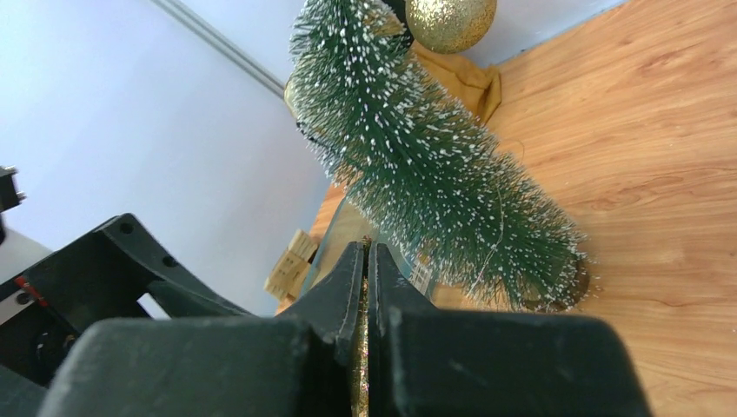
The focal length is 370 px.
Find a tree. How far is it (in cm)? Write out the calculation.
Location: (446, 193)
Edges: (365, 216), (477, 119)
Size in the image = sqrt((477 - 365)^2 + (216 - 119)^2) = 148 px
Real size ≈ 9.0 cm
Depth = focal length * real size / size in the image = 370 * 9.0 / 148 = 22.5 cm
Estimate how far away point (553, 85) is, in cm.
56.1
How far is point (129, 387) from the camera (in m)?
0.030
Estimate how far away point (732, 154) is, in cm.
33.9
